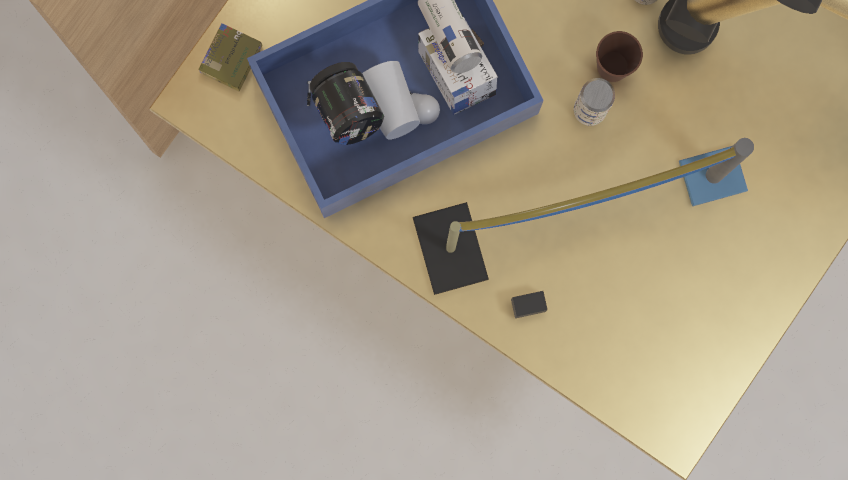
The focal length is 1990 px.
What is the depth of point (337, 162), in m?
3.161
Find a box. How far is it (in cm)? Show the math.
Pixel: (229, 57)
Edge pixels: (218, 81), (241, 33)
Apparent size = sqrt((241 - 218)^2 + (81 - 33)^2) = 53 px
Real size: about 8.6 cm
Depth = focal length * real size / apparent size = 1990 * 8.6 / 53 = 322.9 cm
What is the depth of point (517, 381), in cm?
393.3
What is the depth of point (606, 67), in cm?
318.1
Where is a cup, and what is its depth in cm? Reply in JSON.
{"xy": [618, 56], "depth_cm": 318.4}
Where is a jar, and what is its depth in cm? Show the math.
Pixel: (346, 103)
Edge pixels: (327, 67), (364, 138)
Apparent size = sqrt((364 - 327)^2 + (138 - 67)^2) = 80 px
Real size: about 12.2 cm
Depth = focal length * real size / apparent size = 1990 * 12.2 / 80 = 303.5 cm
